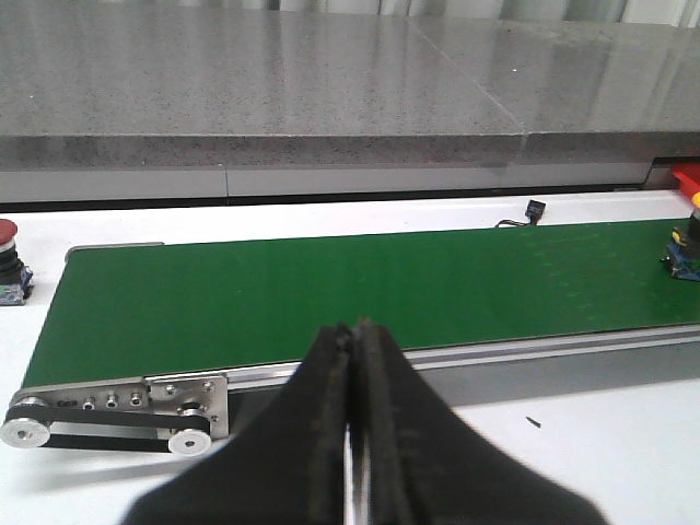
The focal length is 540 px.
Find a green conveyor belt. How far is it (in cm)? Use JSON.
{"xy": [142, 311], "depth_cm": 40.9}
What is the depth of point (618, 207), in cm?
73.5
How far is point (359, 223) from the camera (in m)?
0.66
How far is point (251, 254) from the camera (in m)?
0.48
